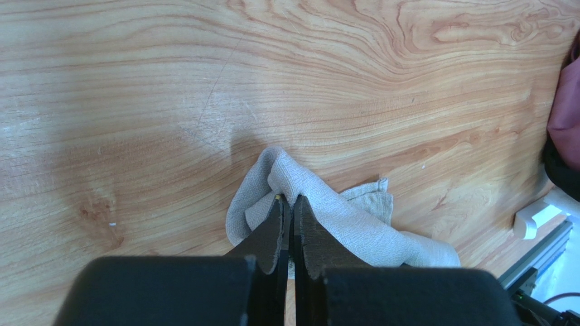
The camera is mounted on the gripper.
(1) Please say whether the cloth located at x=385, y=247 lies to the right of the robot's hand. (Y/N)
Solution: Y
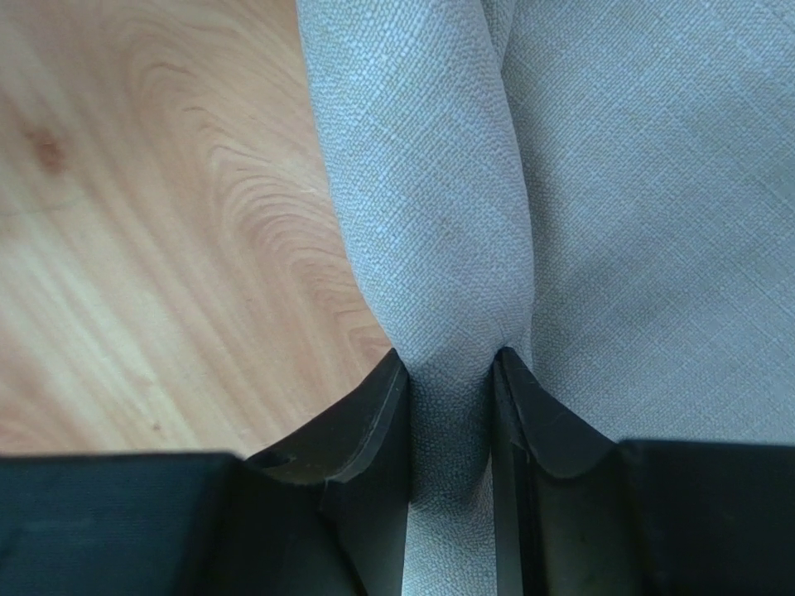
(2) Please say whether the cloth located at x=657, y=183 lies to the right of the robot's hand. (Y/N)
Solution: Y
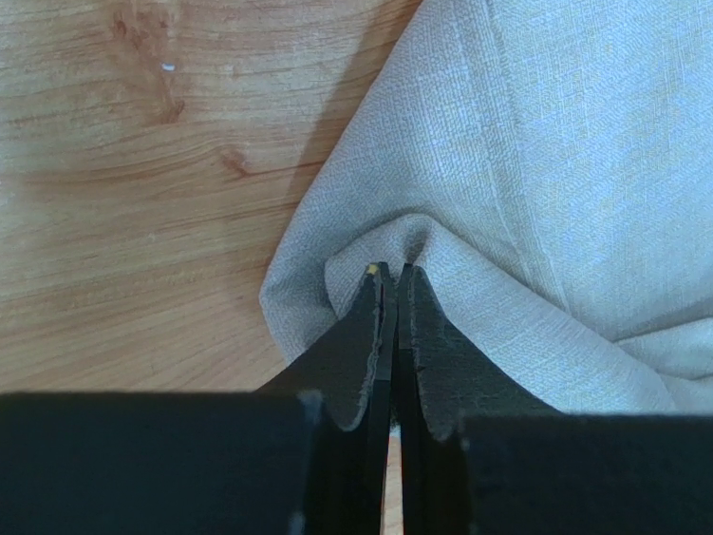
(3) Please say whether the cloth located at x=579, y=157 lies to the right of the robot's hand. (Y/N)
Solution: Y
